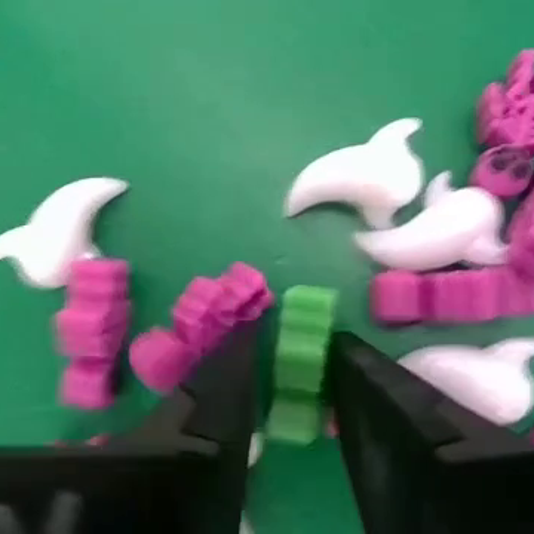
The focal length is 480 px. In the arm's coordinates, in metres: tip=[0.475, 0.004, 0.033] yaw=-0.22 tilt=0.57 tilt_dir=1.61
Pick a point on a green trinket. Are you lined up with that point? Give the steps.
Green trinket: pixel (300, 356)
Going straight down, the gripper lands at: (296, 349)
Error right in the image: about 0.001 m
Error up in the image: about -0.002 m
Image right, in the arm's axes = (cos(yaw), sin(yaw)) = (cos(-0.22), sin(-0.22)) = (0.976, -0.218)
Image up, in the arm's axes = (-sin(yaw), cos(yaw)) = (0.218, 0.976)
Move = error right * image right + error up * image up = 0.001 * (0.976, -0.218) + (-0.002) * (0.218, 0.976) = (0.001, -0.002) m
Target = tip + move = (0.475, 0.004) + (0.001, -0.002) = (0.476, 0.002) m
Length of the move = sqrt(0.001^2 + (-0.002)^2) = 0.002 m
Lined up (within 0.02 m)? 0.002 < 0.02, so yes
